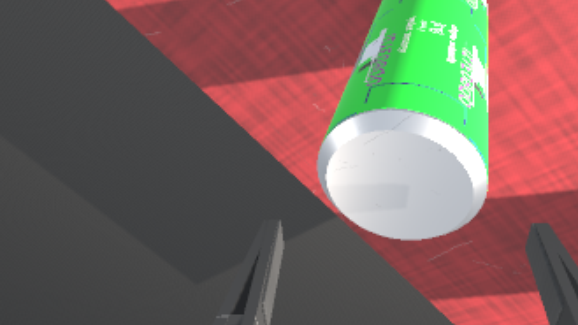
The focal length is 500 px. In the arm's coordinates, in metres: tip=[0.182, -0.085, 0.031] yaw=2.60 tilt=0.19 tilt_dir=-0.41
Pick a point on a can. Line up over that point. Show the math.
Can: pixel (415, 111)
Spot straight below the gripper: (415, 174)
Offset right in the image ≈ -0.002 m
Offset up in the image ≈ 0.020 m
Image right, in the arm's axes = (cos(yaw), sin(yaw)) = (cos(2.60), sin(2.60)) = (-0.857, 0.516)
Image up, in the arm's axes = (-sin(yaw), cos(yaw)) = (-0.516, -0.857)
Move = offset right × image right + offset up × image up = -0.002 × (-0.857, 0.516) + 0.020 × (-0.516, -0.857) = (-0.009, -0.018) m
Goal = tip + move = (0.182, -0.085) + (-0.009, -0.018) = (0.173, -0.103) m
Length of the move = √((-0.009)² + (-0.018)²) = 0.02012 m
Lined up already (within 0.02 m)? 0.02012 ≥ 0.02, so no
